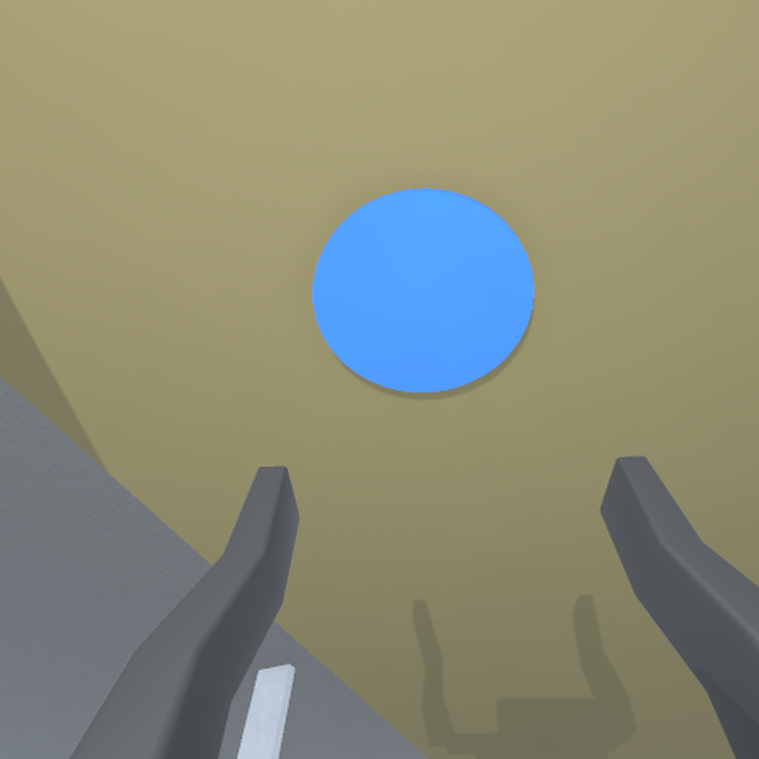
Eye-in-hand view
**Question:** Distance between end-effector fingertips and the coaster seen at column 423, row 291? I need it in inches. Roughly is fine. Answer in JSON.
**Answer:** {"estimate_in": 4}

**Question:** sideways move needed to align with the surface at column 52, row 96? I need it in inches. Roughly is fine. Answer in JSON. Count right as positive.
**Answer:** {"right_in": -5}

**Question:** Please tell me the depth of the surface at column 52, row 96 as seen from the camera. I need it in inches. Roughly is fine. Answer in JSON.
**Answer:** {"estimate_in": 6}

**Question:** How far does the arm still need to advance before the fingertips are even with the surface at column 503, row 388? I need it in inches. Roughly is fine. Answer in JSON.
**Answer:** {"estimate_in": 4}

